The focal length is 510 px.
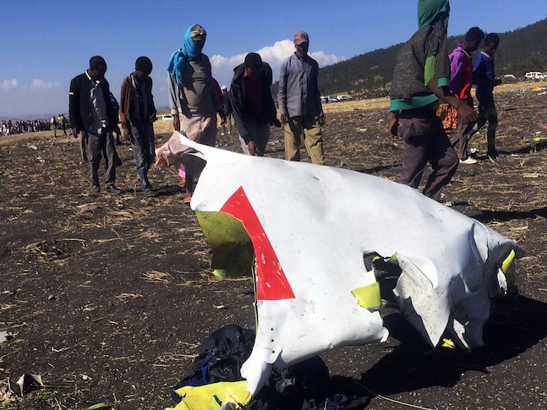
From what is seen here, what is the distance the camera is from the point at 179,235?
4.84 meters

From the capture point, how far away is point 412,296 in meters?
2.04

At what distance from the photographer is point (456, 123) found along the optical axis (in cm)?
637

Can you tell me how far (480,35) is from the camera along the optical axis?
6362 mm

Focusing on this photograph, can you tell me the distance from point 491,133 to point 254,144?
12.3ft

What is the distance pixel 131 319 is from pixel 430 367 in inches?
68.4

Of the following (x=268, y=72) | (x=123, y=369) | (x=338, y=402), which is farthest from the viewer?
(x=268, y=72)

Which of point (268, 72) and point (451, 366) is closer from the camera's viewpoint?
point (451, 366)

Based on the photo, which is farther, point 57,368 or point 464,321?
point 57,368

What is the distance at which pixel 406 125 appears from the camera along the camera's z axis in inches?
144

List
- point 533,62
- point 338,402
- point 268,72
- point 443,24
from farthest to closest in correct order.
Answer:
point 533,62, point 268,72, point 443,24, point 338,402

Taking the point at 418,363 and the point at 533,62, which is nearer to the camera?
the point at 418,363

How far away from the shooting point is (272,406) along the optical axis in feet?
6.60

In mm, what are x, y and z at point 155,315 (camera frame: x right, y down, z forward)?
(-725, 678, 3070)

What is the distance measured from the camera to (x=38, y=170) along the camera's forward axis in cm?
1079

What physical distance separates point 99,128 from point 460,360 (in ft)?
17.5

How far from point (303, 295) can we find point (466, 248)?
0.75 meters

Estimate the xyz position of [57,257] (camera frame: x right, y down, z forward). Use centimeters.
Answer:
(-193, 47, 443)

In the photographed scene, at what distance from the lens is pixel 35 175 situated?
9.96 meters

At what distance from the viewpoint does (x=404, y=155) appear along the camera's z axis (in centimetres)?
378

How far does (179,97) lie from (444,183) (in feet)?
9.98

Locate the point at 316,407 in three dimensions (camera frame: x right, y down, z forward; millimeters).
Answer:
(168, 798, 2001)

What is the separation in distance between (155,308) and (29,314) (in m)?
0.86
